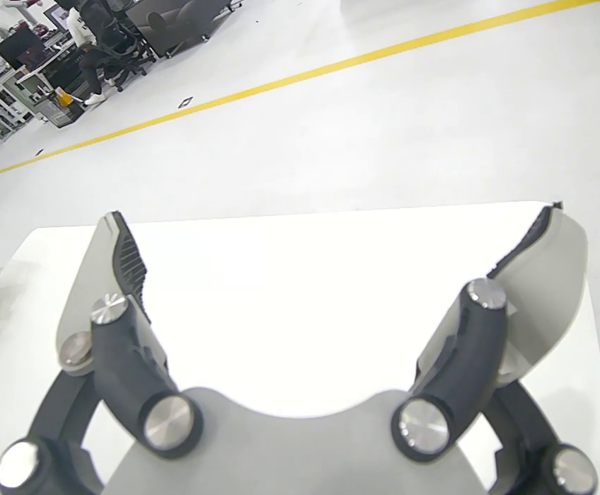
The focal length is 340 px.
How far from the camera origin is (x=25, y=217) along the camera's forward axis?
209.8cm

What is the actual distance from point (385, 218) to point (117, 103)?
115.95 inches

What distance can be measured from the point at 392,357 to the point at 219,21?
3.045 meters

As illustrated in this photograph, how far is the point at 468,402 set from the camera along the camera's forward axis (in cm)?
6.7

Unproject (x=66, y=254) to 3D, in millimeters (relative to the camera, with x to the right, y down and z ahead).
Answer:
(-423, 13, 625)

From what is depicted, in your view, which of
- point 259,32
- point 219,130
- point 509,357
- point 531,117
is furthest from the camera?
point 259,32

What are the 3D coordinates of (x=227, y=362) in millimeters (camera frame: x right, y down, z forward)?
(-69, 109, 348)

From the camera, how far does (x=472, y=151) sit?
0.824 metres

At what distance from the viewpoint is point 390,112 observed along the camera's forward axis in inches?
41.21

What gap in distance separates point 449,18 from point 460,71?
1.193ft

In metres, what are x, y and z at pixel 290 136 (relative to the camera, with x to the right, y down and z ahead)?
(-0.035, -0.424, 1.243)

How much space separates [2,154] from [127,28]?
2.102 metres

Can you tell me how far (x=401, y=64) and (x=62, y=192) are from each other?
207.1 centimetres

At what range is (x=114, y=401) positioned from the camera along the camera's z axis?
7.2 centimetres

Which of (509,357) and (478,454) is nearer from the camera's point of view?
(509,357)

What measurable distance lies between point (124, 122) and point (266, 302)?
2387mm

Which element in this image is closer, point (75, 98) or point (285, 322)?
point (285, 322)

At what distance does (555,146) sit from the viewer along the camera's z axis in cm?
71.6

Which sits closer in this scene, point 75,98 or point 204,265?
point 204,265

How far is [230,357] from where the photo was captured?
0.348 metres

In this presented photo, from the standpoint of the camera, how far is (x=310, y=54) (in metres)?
1.495

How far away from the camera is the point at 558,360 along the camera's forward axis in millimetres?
213

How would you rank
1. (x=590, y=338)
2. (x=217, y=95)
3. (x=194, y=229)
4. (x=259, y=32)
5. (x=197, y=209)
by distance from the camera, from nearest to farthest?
(x=590, y=338), (x=194, y=229), (x=197, y=209), (x=217, y=95), (x=259, y=32)
